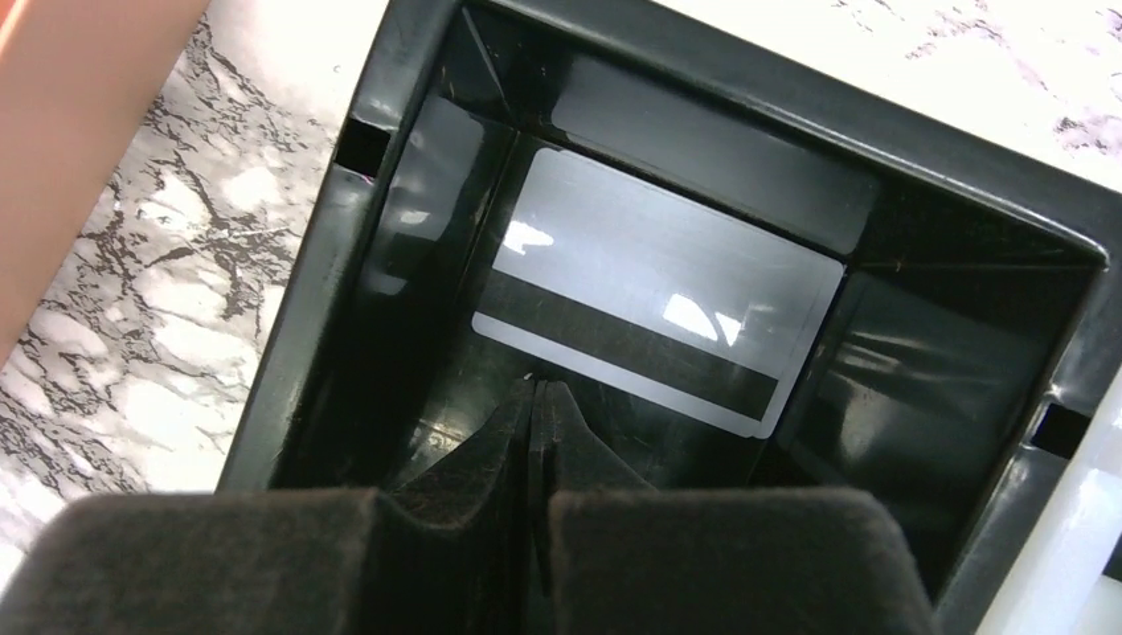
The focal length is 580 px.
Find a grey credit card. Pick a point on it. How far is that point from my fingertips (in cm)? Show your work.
Where the fingertips would meet: at (538, 392), depth ≈ 14.9 cm
Grey credit card: at (645, 291), depth ≈ 16.0 cm
Forward = object depth − fingertip depth = 16.0 − 14.9 = 1.1 cm
Right of the fingertips ≈ 2.9 cm
Down from the fingertips ≈ -2.7 cm
Straight-line distance = √(forward² + right² + down²) = √(1.1² + 2.9² + (-2.7)²) = 4.1 cm
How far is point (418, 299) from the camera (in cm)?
12.5
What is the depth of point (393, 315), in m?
0.112
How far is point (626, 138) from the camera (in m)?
0.126
